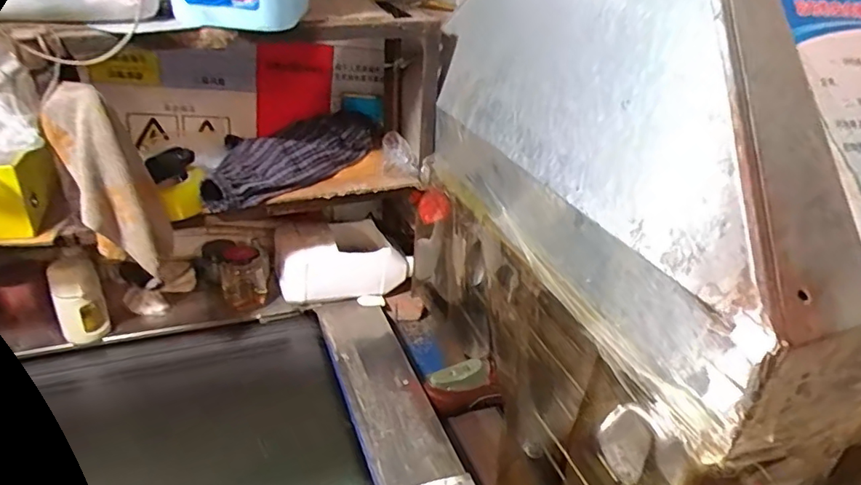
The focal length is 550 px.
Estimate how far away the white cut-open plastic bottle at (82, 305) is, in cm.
95.7
